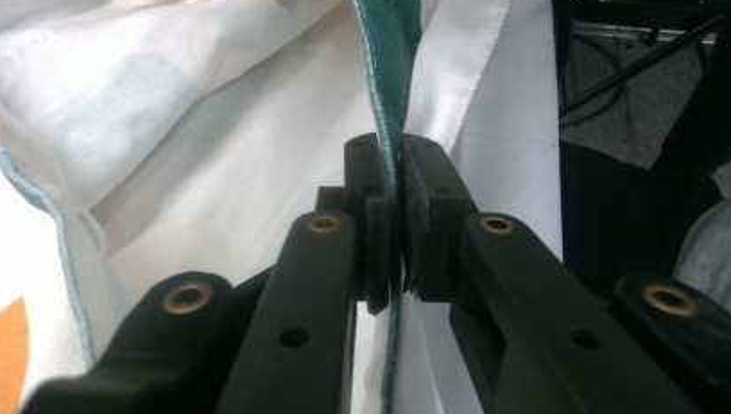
**Question:** How far are the spot at pixel 172,244 and the spot at pixel 239,310 from each other? Measure in cm. Leave out the unit.
**Answer:** 14.4

**Question:** How far are the spot at pixel 292,99 and the spot at pixel 339,60 from each other? Measure in cm. Leave out the unit.
**Answer:** 3.6

**Question:** How far are the spot at pixel 267,237 and the spot at pixel 638,149 from each other? Measure in cm. Leave out the unit.
**Answer:** 103.5

**Question:** Looking at this photo, what's the depth of the spot at pixel 638,149? Measure in cm. Leave out the unit.
**Answer:** 93.2

**Question:** Give me the depth of the spot at pixel 339,60. Measure in cm. Leave out the unit.
**Answer:** 22.0

**Question:** Give me the depth of the spot at pixel 239,310. Measure in cm. Leave out the unit.
**Answer:** 6.5

